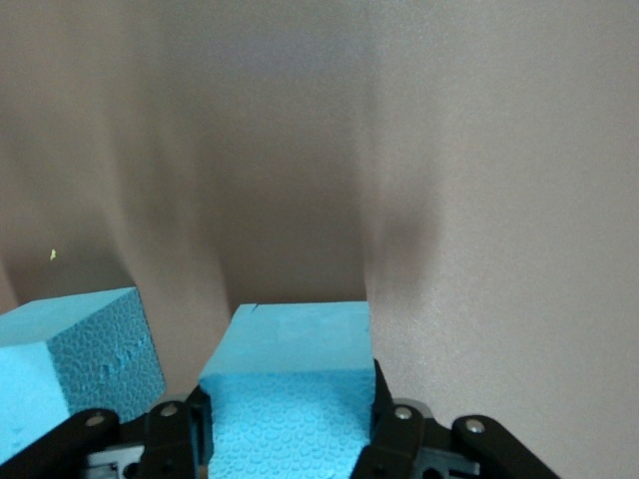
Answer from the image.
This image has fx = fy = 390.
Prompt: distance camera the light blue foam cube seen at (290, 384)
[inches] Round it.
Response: About 5 in.

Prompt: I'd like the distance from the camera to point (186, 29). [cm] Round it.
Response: About 16 cm.

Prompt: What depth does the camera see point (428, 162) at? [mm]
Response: About 166 mm.

